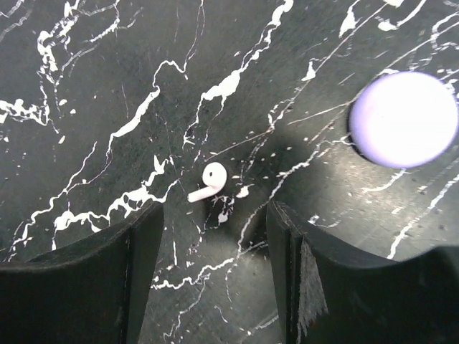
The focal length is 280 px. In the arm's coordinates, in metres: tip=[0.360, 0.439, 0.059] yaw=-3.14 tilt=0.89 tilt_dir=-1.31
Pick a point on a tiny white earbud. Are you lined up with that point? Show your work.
Tiny white earbud: at (214, 175)
Where the gripper would land if lowered straight down: (232, 198)
Offset right in the picture ≈ -0.010 m
Offset up in the picture ≈ 0.016 m
Picture right, in the arm's axes = (cos(yaw), sin(yaw)) = (cos(-3.14), sin(-3.14)) = (-1.000, -0.002)
Picture up, in the arm's axes = (-sin(yaw), cos(yaw)) = (0.002, -1.000)
Move = offset right × picture right + offset up × picture up = -0.010 × (-1.000, -0.002) + 0.016 × (0.002, -1.000) = (0.010, -0.016) m
Goal = tip + move = (0.360, 0.439) + (0.010, -0.016) = (0.370, 0.423) m
Length of the move = √(0.010² + (-0.016)²) = 0.019 m
Lined up (within 0.02 m)? 0.019 < 0.02, so yes
